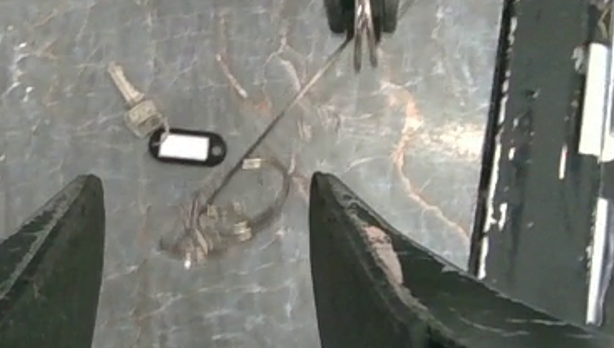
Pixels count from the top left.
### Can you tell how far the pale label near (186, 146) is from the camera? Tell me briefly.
The pale label near (186, 146) lies at roughly 0.440 meters from the camera.

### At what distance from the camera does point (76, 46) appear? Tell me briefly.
Seen from the camera, point (76, 46) lies at a depth of 0.452 meters.

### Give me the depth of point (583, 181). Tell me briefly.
Point (583, 181) sits 0.449 meters from the camera.

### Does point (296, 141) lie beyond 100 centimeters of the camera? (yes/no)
No.

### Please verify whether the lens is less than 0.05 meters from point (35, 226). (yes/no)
No.

